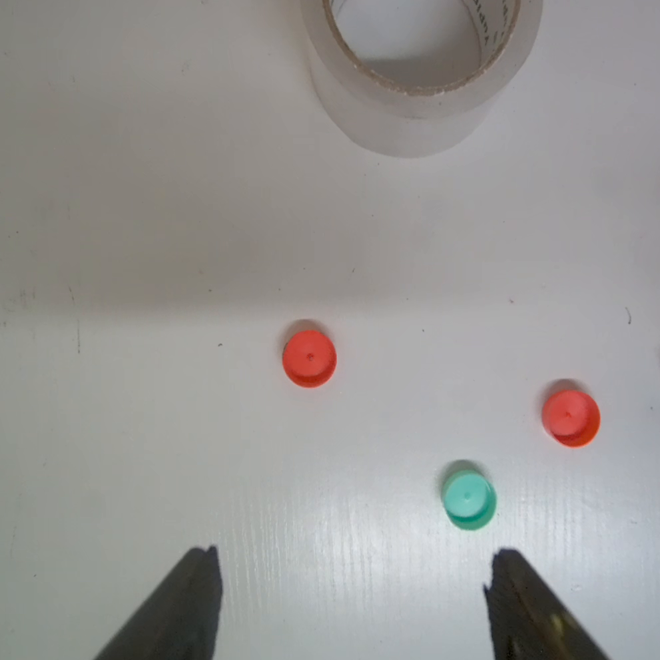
### distance from the red cap located at (310, 358) to the small green cap located at (470, 502)? Answer in centimetres. Leave out the unit.
10.5

### Give me the width of the red cap located at (310, 358), please. Answer in centimetres. Leave out the unit.
2.6

### What's the camera depth reading for the red cap located at (310, 358)? Answer in centimetres. Leave out the unit.
22.1

### Tell me how wide the small green cap located at (470, 502) is. Answer in centimetres. Leave out the unit.
2.6

